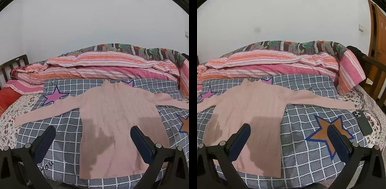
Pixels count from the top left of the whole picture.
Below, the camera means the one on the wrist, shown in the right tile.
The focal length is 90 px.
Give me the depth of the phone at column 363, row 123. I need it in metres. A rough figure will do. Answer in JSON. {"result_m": 0.31}
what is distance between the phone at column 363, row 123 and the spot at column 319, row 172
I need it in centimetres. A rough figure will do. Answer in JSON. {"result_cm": 31}
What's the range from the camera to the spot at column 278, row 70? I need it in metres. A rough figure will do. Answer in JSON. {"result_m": 0.55}
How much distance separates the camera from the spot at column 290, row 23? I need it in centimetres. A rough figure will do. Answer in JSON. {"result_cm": 59}
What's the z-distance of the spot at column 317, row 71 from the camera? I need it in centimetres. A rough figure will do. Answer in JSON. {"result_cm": 57}
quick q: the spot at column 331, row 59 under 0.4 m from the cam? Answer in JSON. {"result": false}
